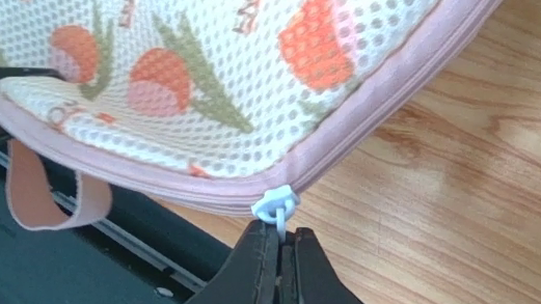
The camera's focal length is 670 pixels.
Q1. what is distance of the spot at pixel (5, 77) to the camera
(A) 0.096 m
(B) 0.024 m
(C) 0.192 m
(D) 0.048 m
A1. (C) 0.192 m

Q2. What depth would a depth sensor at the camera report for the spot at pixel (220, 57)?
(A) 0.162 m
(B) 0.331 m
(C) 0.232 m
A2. (A) 0.162 m

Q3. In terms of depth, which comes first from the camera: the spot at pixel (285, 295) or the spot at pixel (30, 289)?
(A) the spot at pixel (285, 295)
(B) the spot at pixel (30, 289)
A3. (A) the spot at pixel (285, 295)

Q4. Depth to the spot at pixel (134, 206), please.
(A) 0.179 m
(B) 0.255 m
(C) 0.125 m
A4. (B) 0.255 m

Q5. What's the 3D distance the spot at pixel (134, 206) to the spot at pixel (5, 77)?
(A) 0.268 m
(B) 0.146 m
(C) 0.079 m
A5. (C) 0.079 m

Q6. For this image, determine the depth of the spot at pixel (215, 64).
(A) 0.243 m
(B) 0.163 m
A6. (B) 0.163 m

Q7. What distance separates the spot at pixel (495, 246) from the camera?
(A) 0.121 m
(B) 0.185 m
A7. (B) 0.185 m

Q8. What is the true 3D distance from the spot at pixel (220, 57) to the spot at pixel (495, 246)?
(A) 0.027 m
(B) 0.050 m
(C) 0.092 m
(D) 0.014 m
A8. (C) 0.092 m

